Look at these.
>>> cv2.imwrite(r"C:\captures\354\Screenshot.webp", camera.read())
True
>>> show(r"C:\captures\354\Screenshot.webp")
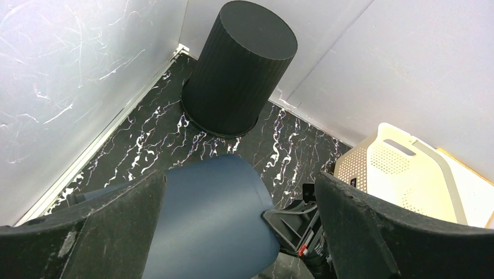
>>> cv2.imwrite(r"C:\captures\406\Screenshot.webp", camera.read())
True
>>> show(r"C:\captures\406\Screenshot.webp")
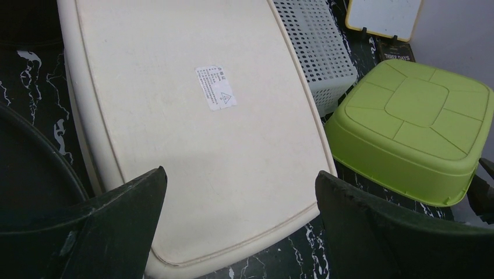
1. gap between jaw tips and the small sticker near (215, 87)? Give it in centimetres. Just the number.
13.0
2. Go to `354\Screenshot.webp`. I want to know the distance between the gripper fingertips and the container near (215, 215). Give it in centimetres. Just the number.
22.4
